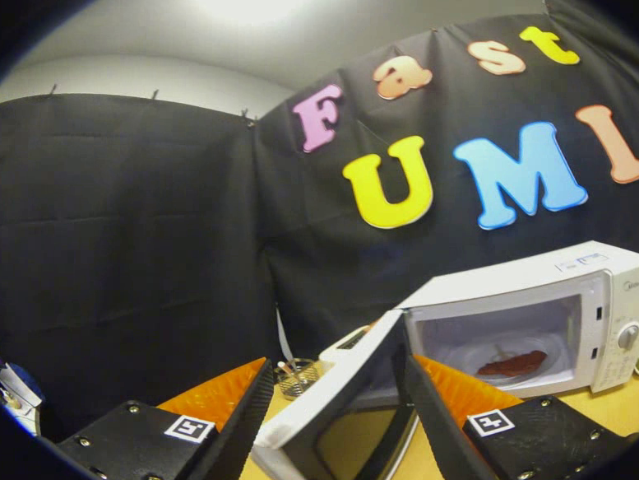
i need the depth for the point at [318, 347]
About 98.8 cm.
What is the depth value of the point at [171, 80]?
Approximately 156.2 cm.
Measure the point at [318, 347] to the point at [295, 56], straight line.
276.1 cm or so.
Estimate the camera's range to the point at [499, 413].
6.0 cm from the camera.
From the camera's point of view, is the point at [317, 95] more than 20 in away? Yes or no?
Yes.
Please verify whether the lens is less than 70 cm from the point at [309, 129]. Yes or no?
No.
